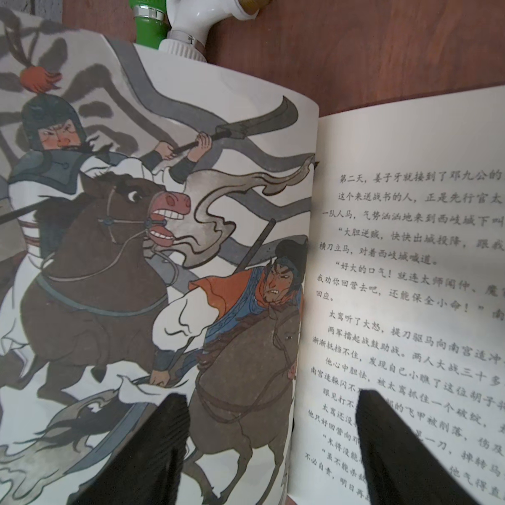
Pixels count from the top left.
I need the offset from my fingertips to the text page located at (495,285) along my own left/right, up/down and forward/back axes. Give it in centimeters. Count right and down and forward as positive.
Answer: (+9.4, -2.0, +4.1)
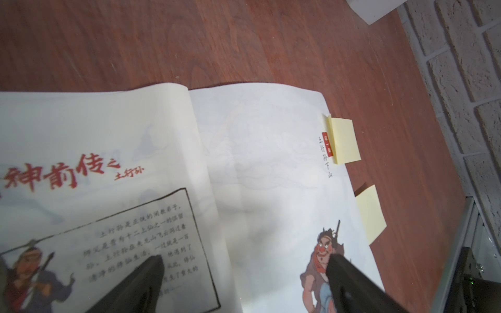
I need the offset from my fingertips to the book located at (257,162) along my own left/right, up/down and forward/back axes. Give it in centimeters. Positive means right and down and forward.
Answer: (+0.8, -2.3, +6.0)
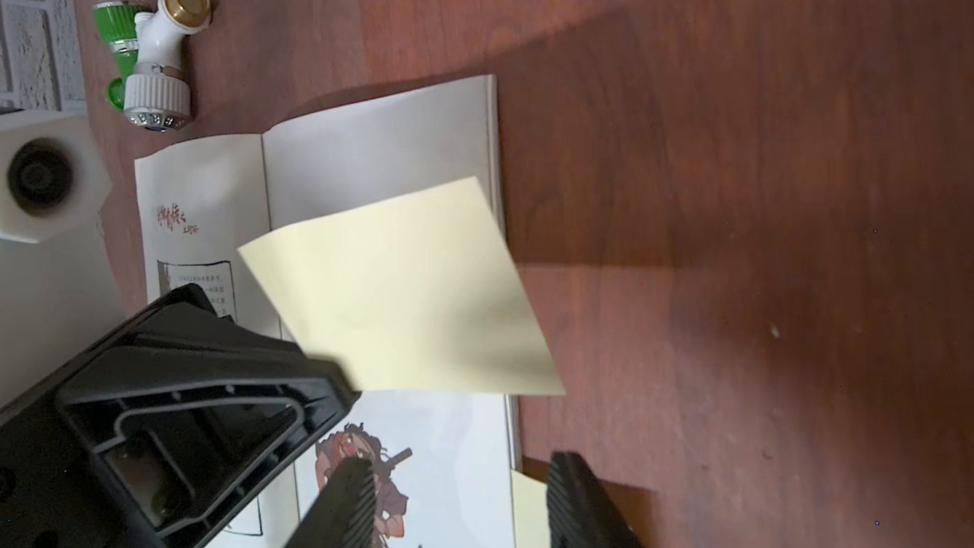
I need the offset from my fingertips to the sticky note located at (404,290) along my own left/right, up/down and forward/back axes. Give it in centimeters. Positive means right and down and forward.
Answer: (-1.7, -1.6, +4.0)
